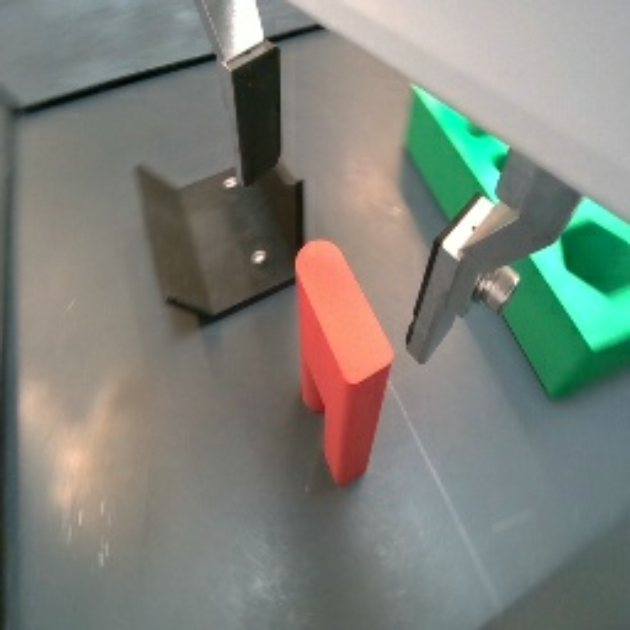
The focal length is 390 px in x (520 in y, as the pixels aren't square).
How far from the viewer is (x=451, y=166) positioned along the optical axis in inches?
12.67

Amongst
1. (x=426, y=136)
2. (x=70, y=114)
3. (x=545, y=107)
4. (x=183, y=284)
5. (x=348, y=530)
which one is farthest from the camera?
(x=70, y=114)

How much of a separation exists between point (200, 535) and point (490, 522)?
0.573 ft

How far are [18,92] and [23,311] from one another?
23.3 cm

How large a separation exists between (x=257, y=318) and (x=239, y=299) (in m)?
0.02

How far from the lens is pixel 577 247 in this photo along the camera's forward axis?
28.7 cm

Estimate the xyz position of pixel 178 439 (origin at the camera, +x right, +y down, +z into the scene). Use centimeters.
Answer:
(-8.6, 6.1, 25.6)

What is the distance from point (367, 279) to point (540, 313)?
124mm

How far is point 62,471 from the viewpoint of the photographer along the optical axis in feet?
0.81

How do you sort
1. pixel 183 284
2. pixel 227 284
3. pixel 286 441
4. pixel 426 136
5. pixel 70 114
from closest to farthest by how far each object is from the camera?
1. pixel 286 441
2. pixel 183 284
3. pixel 227 284
4. pixel 426 136
5. pixel 70 114

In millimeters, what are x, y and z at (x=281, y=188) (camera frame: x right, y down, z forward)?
(-19, -72, 285)

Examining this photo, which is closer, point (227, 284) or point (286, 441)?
point (286, 441)

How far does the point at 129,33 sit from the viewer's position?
441mm

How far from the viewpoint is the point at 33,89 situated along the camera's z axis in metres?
0.42

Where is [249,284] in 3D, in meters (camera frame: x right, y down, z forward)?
(-0.046, -0.020, 0.305)

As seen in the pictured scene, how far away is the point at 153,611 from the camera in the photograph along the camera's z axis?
212mm

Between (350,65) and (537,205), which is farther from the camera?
(350,65)

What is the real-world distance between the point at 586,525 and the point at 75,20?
583 millimetres

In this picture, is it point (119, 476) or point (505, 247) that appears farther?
point (119, 476)

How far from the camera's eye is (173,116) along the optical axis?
0.42m

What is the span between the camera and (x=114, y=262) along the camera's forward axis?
0.33 meters

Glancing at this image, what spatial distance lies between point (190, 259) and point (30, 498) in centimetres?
15.9

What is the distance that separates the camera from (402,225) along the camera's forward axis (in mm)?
342
